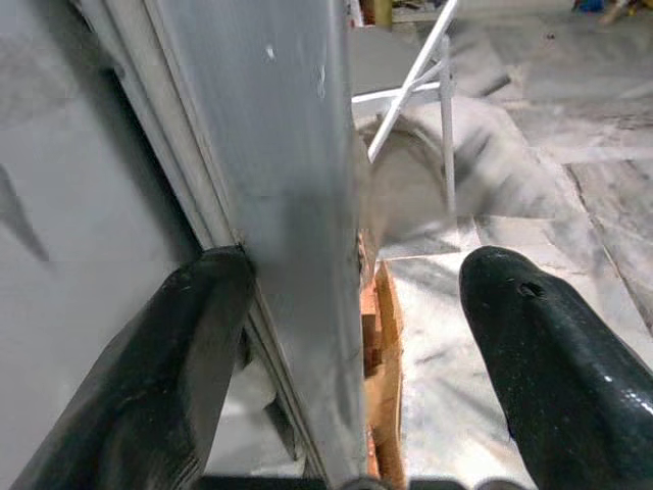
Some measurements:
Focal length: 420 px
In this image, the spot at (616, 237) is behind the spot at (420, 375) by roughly 19.2 centimetres.
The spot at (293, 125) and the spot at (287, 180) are 1.2 centimetres apart.
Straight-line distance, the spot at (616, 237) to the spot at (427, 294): 51.4 centimetres.
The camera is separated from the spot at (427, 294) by 93.5 centimetres.
